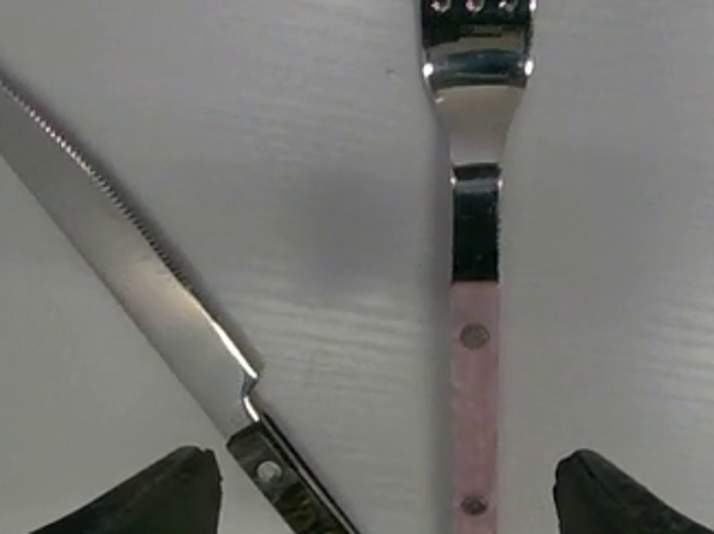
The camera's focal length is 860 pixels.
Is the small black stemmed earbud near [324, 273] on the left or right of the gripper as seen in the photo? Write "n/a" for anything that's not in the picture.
n/a

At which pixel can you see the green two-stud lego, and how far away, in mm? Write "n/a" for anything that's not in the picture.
n/a

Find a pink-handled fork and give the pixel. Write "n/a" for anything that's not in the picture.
[471, 372]

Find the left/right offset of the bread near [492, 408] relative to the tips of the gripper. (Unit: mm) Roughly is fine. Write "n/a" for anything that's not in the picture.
n/a

